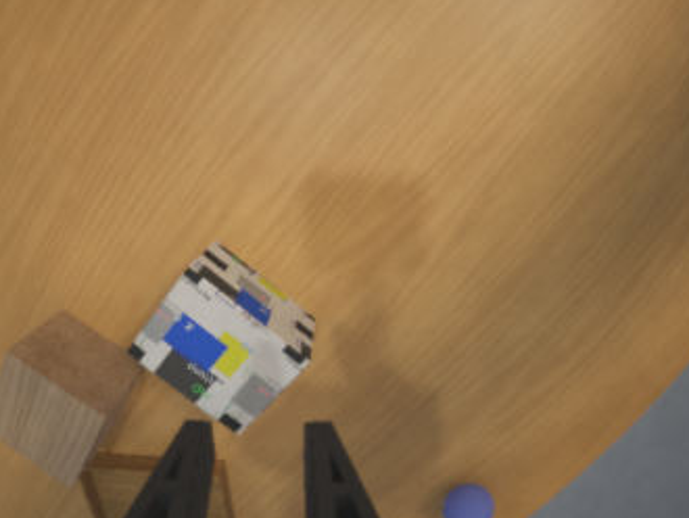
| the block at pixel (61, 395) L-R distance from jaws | left: 9.6 cm |
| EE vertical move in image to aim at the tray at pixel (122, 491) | down |
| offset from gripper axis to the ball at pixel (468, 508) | right: 10.7 cm; down: 14.3 cm |
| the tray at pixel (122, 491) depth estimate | 29.0 cm |
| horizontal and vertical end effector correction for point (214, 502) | left: 3.7 cm; down: 17.2 cm |
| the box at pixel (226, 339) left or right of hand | left |
